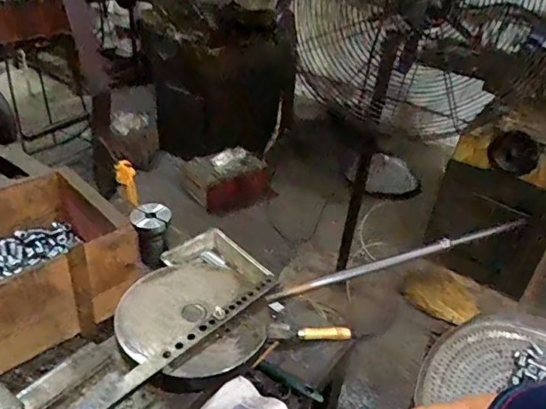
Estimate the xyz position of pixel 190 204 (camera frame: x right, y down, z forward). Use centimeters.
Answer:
(-39.9, -0.1, 232.2)

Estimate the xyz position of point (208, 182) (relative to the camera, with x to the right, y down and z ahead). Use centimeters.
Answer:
(-30.9, -10.2, 228.2)

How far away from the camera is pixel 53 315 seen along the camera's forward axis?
680 millimetres

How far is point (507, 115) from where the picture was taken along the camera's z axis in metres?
1.658

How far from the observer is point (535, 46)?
57.26 inches

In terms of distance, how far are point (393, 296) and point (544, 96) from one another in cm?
85.8

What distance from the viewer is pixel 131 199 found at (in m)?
1.071

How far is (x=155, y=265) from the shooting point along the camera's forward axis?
35.31 inches

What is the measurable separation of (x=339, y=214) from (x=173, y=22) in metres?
1.252

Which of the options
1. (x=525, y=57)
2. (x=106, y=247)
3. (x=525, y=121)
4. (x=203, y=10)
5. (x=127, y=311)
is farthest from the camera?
(x=203, y=10)

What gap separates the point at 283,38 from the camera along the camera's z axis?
7.400 ft

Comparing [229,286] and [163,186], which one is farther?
[163,186]

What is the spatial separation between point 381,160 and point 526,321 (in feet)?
6.222

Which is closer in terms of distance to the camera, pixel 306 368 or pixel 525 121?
pixel 306 368

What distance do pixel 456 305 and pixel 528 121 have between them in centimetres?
73.7

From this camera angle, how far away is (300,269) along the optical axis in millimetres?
1905

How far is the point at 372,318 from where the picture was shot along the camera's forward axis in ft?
5.602

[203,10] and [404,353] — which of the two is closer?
[404,353]

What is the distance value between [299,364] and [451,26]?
859 mm

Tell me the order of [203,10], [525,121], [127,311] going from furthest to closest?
1. [203,10]
2. [525,121]
3. [127,311]

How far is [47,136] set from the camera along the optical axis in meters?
2.549

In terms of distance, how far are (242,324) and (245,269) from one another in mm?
282

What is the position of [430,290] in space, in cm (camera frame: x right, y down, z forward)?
(62.3, 34.0, 188.2)
